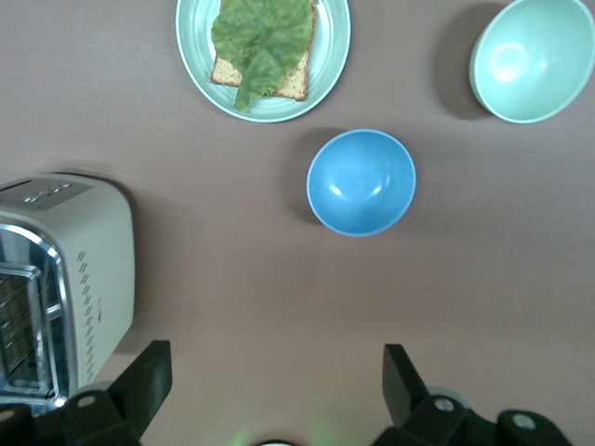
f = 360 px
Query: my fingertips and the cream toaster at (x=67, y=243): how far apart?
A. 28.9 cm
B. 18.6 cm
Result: A
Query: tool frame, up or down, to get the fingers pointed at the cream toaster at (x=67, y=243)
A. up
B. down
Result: A
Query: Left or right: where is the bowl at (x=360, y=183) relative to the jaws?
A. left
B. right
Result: B
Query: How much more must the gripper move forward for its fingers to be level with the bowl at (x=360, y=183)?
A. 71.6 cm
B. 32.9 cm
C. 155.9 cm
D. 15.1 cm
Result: B
